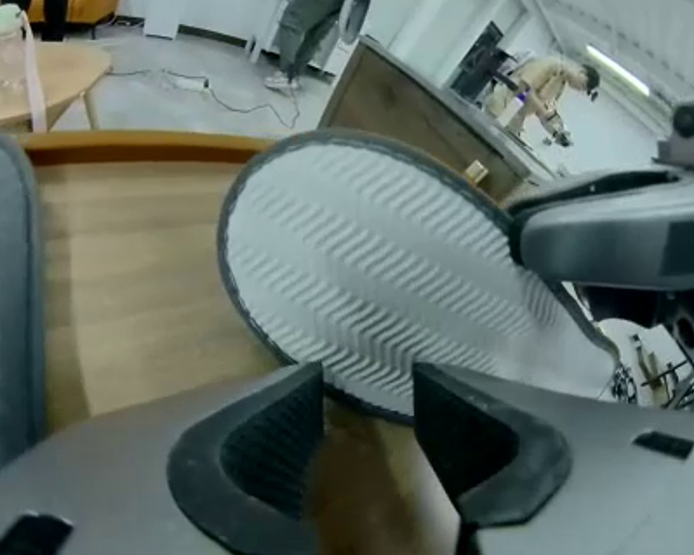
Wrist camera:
> What's the camera depth reading for the wooden worktop at pixel (133, 303), in inches?
Its depth is about 3.9 inches.
